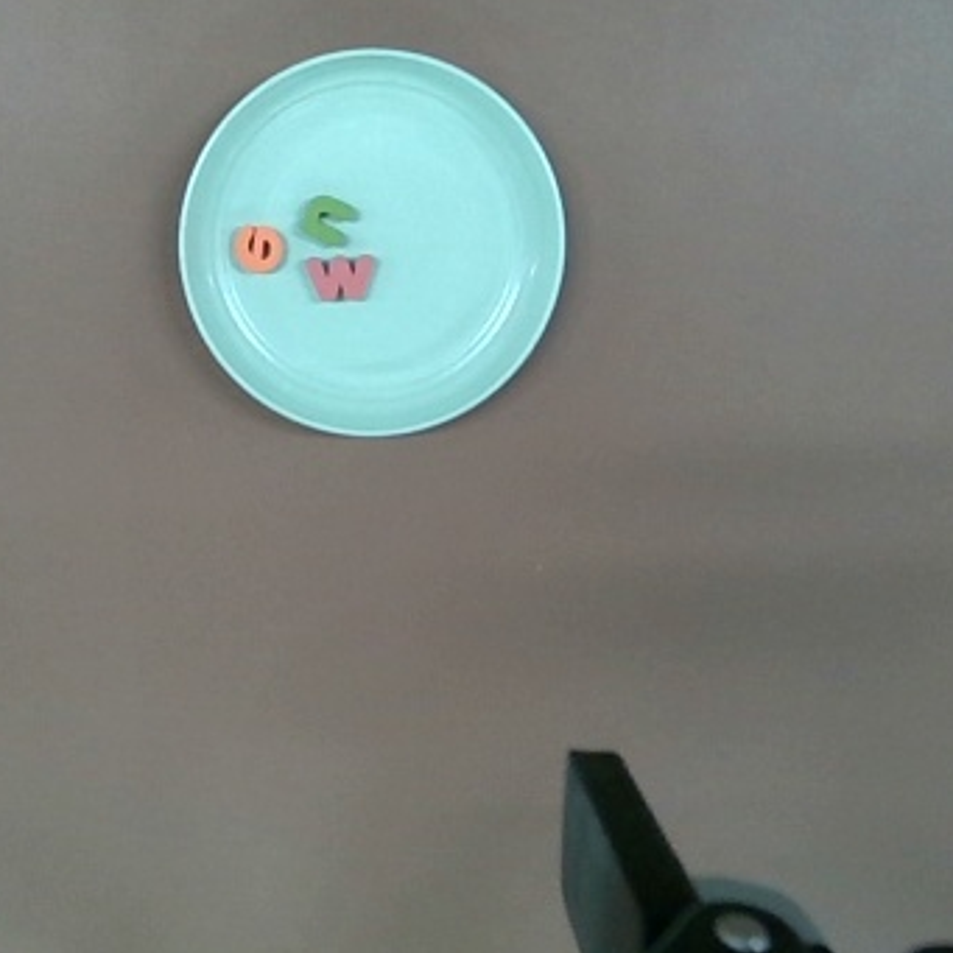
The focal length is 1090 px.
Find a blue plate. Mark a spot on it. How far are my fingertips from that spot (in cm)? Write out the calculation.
Where the fingertips would meet: at (257, 775), depth ≈ 16.4 cm
Blue plate: at (406, 138), depth ≈ 56.7 cm
Forward = object depth − fingertip depth = 56.7 − 16.4 = 40.3 cm
Right of the fingertips ≈ 5.2 cm
Down from the fingertips ≈ -18.7 cm
Distance = √(forward² + right² + down²) = √(40.3² + 5.2² + (-18.7)²) = 44.7 cm
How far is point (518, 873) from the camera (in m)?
0.643
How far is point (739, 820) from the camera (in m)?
0.636
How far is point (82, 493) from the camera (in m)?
0.604
